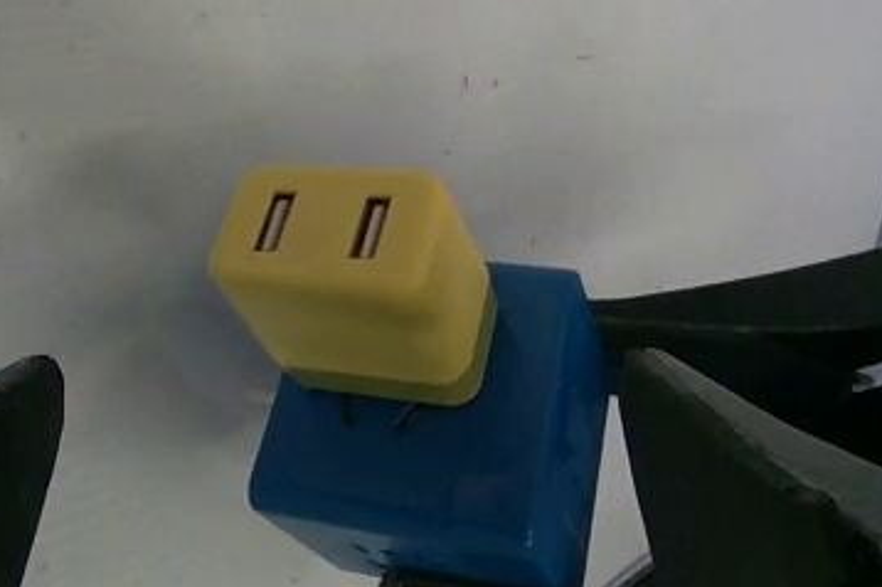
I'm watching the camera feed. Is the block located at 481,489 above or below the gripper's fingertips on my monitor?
Below.
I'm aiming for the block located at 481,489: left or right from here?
Right.
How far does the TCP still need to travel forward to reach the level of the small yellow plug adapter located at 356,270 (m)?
0.014 m.
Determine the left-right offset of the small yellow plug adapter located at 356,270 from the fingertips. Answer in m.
Right 0.002 m.
